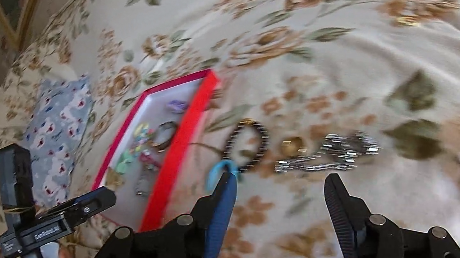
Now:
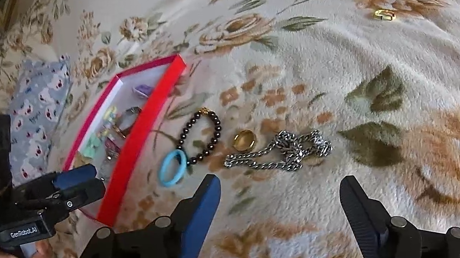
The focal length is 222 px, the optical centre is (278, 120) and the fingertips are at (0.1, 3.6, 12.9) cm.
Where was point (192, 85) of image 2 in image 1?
[230, 98]
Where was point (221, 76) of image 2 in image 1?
[259, 87]
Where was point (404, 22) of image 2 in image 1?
[425, 26]
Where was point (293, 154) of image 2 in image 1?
[344, 155]
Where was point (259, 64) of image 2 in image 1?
[297, 75]
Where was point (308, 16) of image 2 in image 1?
[336, 27]
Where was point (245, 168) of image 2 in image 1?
[298, 171]
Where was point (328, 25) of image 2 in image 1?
[357, 34]
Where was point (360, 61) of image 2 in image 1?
[392, 66]
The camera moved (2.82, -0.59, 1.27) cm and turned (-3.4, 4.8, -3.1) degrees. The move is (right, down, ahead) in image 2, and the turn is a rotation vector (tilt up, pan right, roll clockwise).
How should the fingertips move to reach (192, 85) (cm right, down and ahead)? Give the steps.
Same point in image 1: (230, 98)
Lens distortion: too large to triangulate
Estimated depth ≈ 30.0 cm
Right of the camera ≈ -12.3 cm
Down from the camera ≈ -4.9 cm
From the fingertips = (right, down, depth) − fingertips = (-12.3, -4.9, 30.0) − (0.1, 3.6, 12.9) = (-12.4, -8.5, 17.1) cm
If I closed now, would that point be between the fingertips? no
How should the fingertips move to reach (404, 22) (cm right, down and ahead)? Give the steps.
Same point in image 1: (425, 26)
Lens distortion: too large to triangulate
Estimated depth ≈ 23.1 cm
Right of the camera ≈ 16.2 cm
Down from the camera ≈ -12.6 cm
From the fingertips = (right, down, depth) − fingertips = (16.2, -12.6, 23.1) − (0.1, 3.6, 12.9) = (16.1, -16.2, 10.2) cm
If I closed now, would that point be between the fingertips? no
